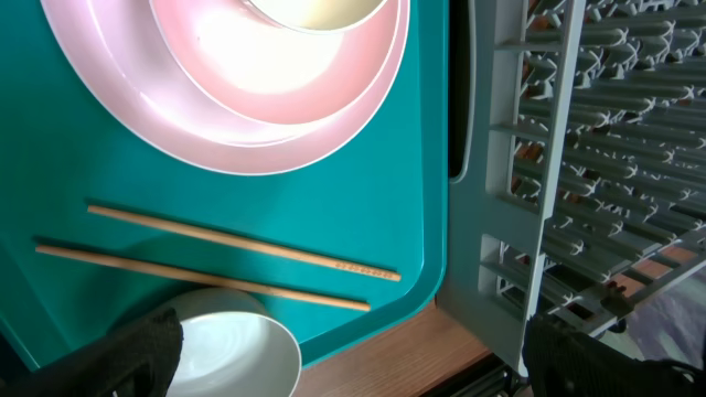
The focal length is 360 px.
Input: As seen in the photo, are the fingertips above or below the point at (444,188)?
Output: Below.
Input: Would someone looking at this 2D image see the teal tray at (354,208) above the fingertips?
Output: Yes.
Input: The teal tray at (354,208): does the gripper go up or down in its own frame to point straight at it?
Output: Down.
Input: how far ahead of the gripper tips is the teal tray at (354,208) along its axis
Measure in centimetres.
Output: About 18.2cm.
